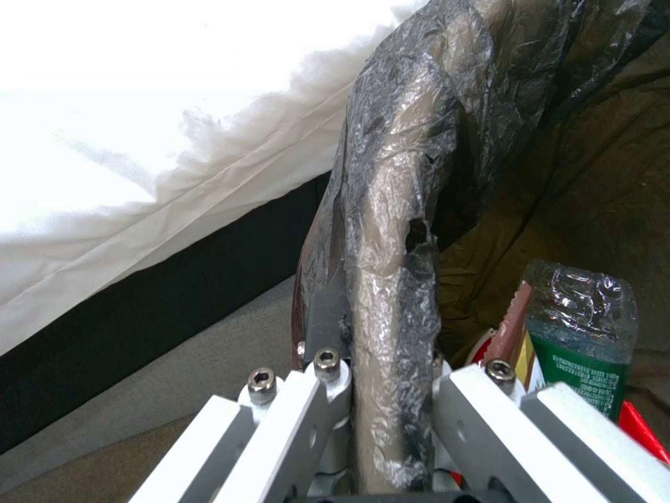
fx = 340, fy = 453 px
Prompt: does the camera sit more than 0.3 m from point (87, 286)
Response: Yes

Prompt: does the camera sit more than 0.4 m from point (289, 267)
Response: Yes

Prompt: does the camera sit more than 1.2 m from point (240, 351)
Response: No

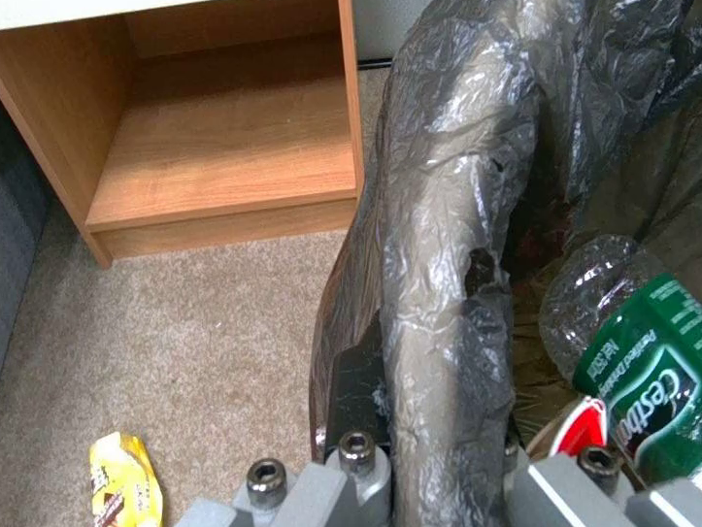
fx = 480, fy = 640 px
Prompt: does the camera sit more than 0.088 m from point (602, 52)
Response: Yes

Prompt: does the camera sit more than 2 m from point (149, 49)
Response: No

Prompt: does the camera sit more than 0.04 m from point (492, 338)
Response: Yes

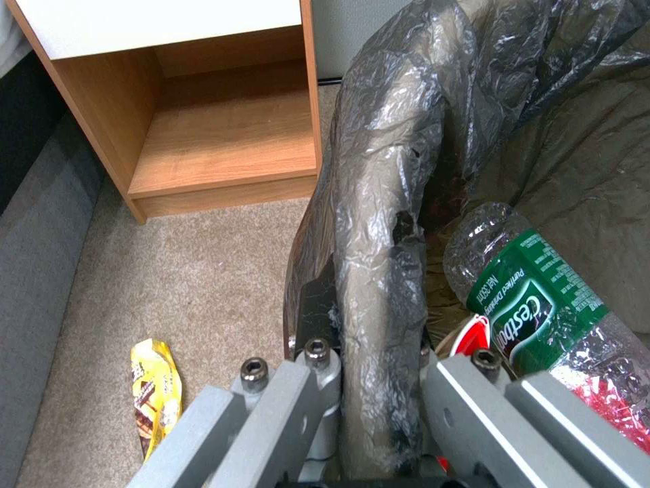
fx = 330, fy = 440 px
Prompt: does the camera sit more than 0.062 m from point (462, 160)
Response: Yes

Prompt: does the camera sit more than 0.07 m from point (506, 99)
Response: Yes

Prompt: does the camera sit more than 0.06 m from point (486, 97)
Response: Yes

